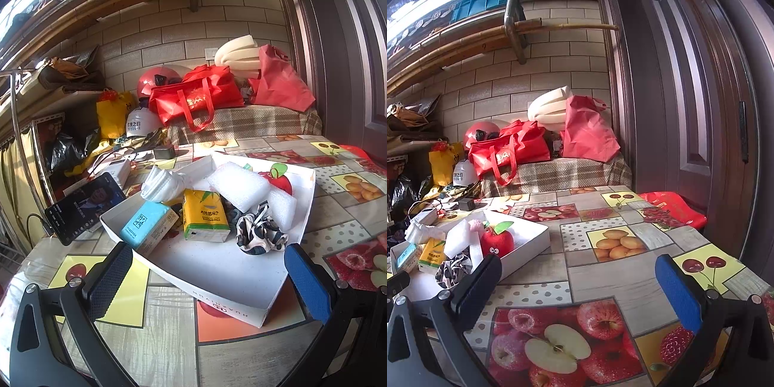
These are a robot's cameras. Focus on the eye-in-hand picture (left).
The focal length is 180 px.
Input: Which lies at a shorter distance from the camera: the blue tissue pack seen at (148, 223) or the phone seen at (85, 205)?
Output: The blue tissue pack.
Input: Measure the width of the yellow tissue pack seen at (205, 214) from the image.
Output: 5.4 cm.
